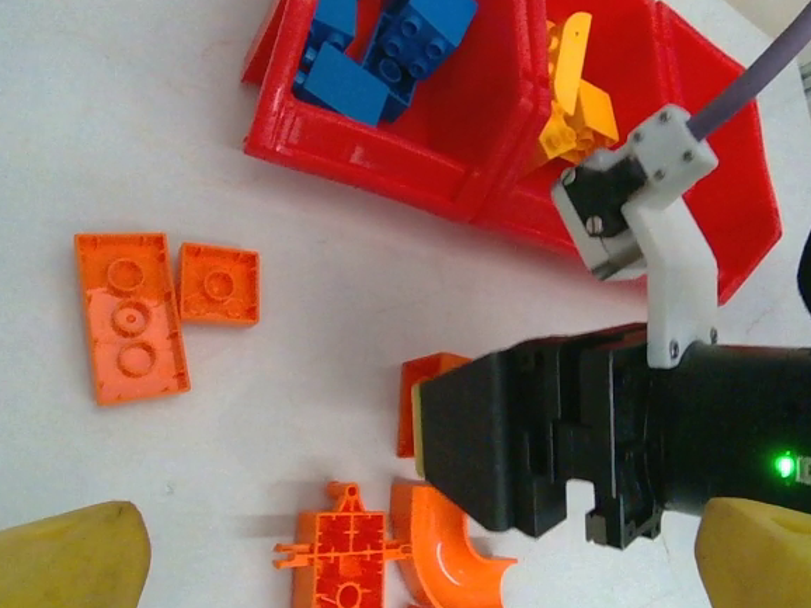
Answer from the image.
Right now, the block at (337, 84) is 22.1 centimetres from the gripper tips.
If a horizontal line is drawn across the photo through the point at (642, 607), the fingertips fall above it.
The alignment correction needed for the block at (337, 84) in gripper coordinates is 3.8 centimetres left and 6.1 centimetres up.
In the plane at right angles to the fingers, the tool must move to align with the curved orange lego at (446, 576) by 1.4 centimetres right and 14.3 centimetres down.
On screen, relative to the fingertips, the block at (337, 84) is higher.
